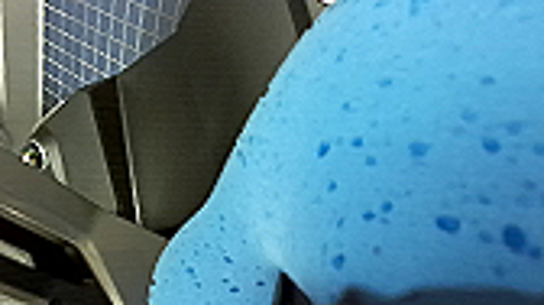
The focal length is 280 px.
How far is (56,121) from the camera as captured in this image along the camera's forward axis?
433 millimetres

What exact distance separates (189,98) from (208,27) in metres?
0.10

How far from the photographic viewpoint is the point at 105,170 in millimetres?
389

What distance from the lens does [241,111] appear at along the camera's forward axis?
10.36 inches

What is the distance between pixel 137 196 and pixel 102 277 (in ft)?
0.69

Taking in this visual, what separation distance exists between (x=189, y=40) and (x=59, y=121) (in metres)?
0.28

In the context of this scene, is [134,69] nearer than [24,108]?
Yes

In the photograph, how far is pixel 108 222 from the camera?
0.22 m

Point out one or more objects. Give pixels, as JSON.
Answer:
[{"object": "sponge", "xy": [390, 154]}]

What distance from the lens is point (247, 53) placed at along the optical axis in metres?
0.25

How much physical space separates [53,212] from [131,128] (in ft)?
0.74

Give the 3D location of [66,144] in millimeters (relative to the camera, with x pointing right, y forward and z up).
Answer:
(-301, 428, 16)

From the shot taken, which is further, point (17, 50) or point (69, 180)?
point (17, 50)

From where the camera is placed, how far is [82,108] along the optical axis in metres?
0.40

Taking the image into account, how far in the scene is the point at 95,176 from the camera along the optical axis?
40.1cm

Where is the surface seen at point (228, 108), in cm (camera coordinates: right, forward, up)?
(-3.4, 27.0, 4.4)

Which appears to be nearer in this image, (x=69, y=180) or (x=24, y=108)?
(x=69, y=180)

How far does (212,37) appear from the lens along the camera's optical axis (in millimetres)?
271
